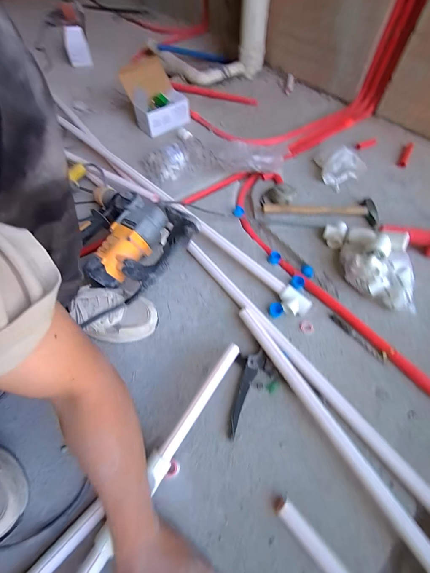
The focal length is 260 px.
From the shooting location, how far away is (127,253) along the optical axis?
57.5cm

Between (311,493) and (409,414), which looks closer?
(311,493)

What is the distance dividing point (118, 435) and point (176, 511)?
210 millimetres

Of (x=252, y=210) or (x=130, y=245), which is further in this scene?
(x=252, y=210)

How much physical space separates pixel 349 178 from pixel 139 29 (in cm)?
186.7

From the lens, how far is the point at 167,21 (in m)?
1.718

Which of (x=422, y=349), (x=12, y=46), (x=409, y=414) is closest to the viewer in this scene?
(x=12, y=46)

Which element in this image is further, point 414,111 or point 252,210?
point 414,111

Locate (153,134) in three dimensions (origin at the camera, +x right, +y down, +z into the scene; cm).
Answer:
(-23.0, -56.7, 95.7)

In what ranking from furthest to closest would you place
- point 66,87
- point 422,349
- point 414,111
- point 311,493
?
point 66,87 > point 414,111 > point 422,349 > point 311,493

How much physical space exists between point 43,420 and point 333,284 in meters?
0.665

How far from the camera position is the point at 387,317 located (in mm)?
583

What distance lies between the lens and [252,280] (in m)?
0.610

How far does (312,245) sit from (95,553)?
2.315ft

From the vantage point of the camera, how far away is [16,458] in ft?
1.444

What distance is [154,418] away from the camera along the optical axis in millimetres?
474

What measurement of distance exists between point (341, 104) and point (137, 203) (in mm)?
989

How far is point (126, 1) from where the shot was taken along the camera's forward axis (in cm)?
168.0

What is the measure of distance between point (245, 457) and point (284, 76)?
5.015 feet

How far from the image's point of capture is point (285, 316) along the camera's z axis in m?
0.571

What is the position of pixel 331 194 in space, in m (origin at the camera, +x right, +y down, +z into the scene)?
(0.360, -0.283, 0.791)

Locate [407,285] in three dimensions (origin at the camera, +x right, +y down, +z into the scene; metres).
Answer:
(0.406, -0.003, 0.542)

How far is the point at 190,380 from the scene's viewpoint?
1.648ft
